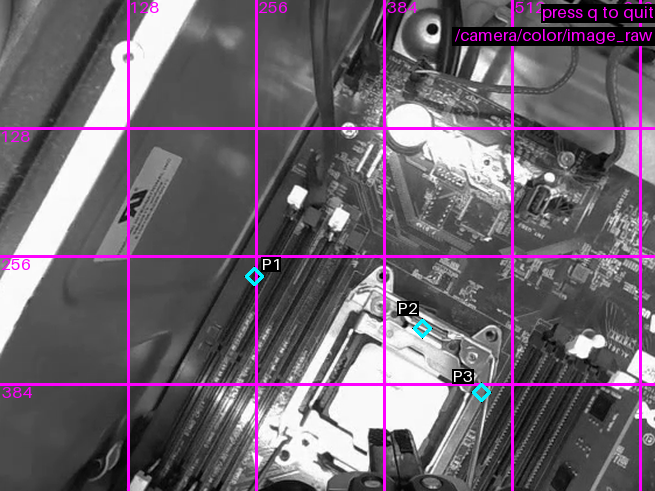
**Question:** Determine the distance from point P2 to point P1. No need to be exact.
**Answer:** Approx. 0.08m.

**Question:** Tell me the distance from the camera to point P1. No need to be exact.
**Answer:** Approx. 0.21m.

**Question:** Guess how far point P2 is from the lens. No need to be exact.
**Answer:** Approx. 0.21m.

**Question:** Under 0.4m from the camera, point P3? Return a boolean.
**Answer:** True

